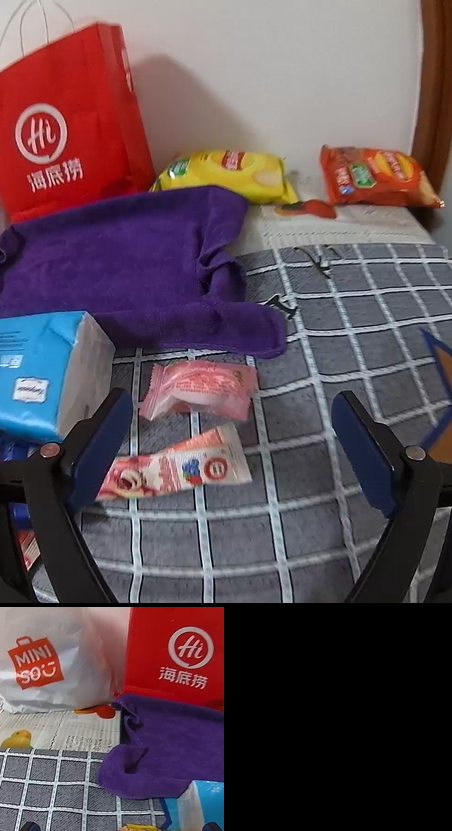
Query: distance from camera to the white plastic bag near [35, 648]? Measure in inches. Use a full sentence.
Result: From the viewpoint of this photo, the white plastic bag near [35, 648] is 11.4 inches away.
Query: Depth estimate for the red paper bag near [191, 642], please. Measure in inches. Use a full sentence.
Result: The camera is separated from the red paper bag near [191, 642] by 12.2 inches.
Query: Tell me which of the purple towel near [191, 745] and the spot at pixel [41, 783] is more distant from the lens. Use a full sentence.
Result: Given the purple towel near [191, 745] and the spot at pixel [41, 783], the farther one from the lens is the purple towel near [191, 745].
